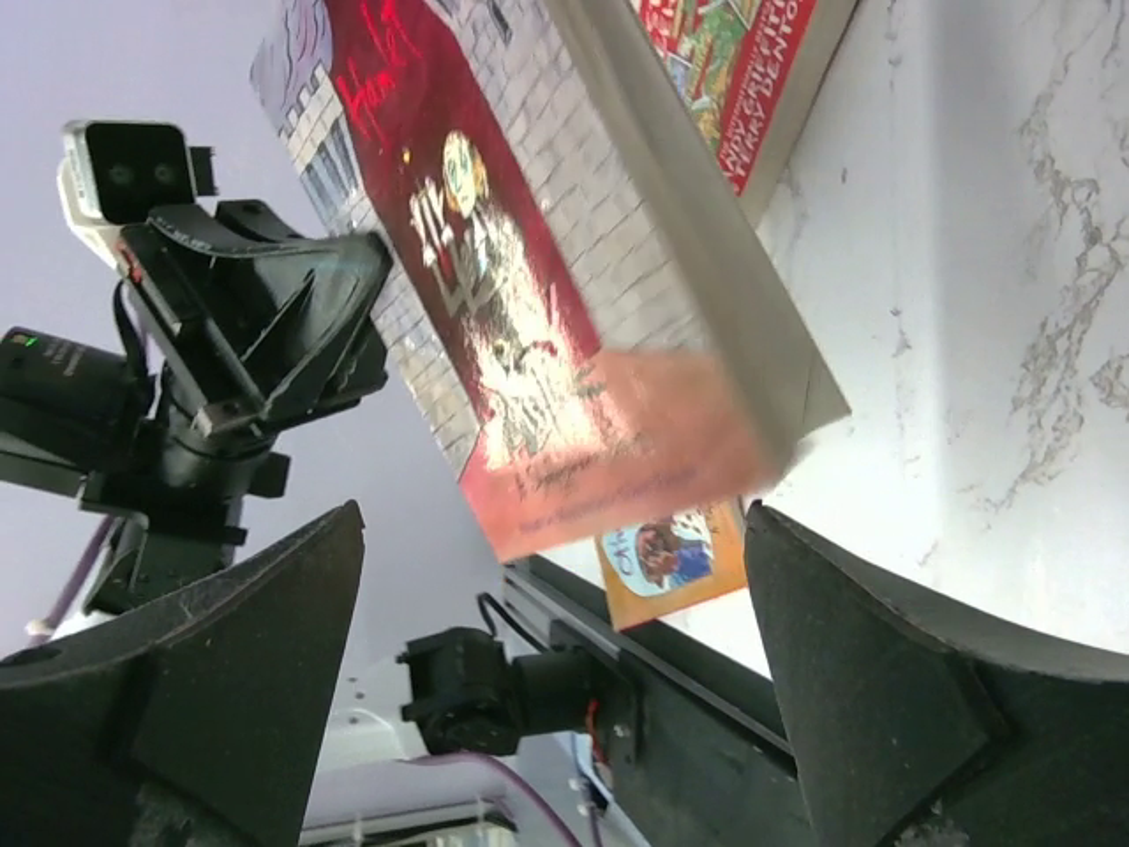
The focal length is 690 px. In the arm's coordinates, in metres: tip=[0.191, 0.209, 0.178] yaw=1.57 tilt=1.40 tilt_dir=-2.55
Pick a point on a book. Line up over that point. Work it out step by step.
Book: at (602, 348)
Where the gripper would land: (1103, 507)
Error right in the image ≈ -0.018 m
Error up in the image ≈ 0.043 m
Image right, in the arm's axes = (cos(yaw), sin(yaw)) = (cos(1.57), sin(1.57)) = (0.001, 1.000)
Image up, in the arm's axes = (-sin(yaw), cos(yaw)) = (-1.000, 0.001)
Move = error right × image right + error up × image up = -0.018 × (0.001, 1.000) + 0.043 × (-1.000, 0.001) = (-0.043, -0.018) m
Goal = tip + move = (0.191, 0.209) + (-0.043, -0.018) = (0.148, 0.191) m
Length of the move = √((-0.043)² + (-0.018)²) = 0.047 m
Lined up already (within 0.02 m)? 0.047 ≥ 0.02, so no
